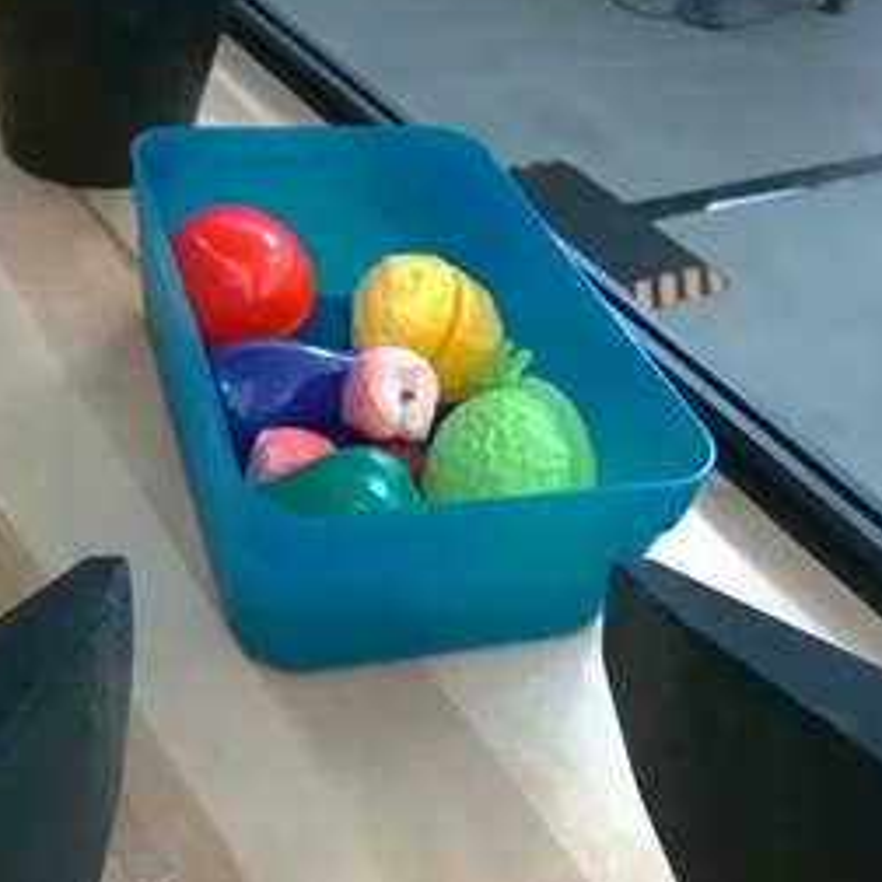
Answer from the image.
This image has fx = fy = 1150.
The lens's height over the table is 9.7 in.
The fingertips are 6.4 in off the table.
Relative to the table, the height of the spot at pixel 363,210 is 1.5 in.
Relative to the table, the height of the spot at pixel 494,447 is 1.7 in.
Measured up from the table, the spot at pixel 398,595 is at 1.3 in.
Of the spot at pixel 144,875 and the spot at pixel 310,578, the spot at pixel 310,578 is higher.
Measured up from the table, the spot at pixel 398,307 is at 1.6 in.
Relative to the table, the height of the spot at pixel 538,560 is 1.7 in.
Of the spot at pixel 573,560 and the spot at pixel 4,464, the spot at pixel 573,560 is higher.
